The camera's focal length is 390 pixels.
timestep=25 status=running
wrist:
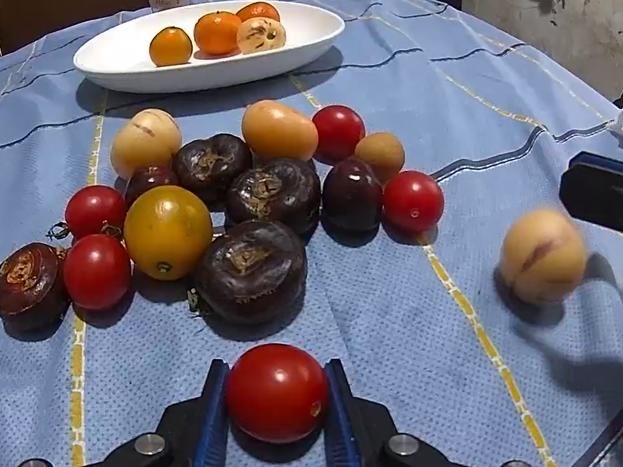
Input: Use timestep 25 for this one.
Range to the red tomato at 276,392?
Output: 10.0 cm.
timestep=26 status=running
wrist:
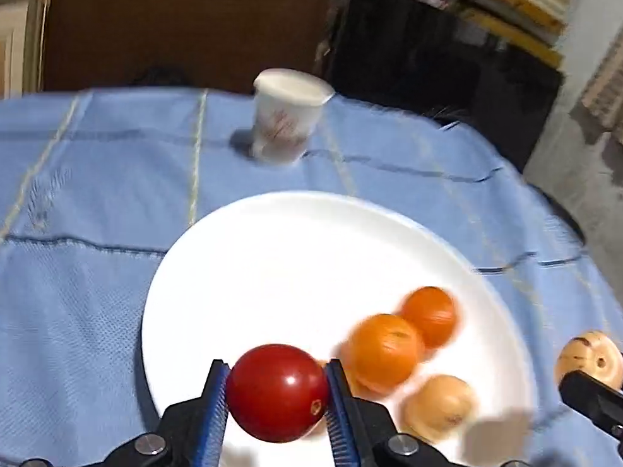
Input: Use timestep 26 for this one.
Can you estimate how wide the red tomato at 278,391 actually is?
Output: 2.9 cm.
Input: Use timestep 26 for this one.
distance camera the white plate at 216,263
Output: 24.7 cm.
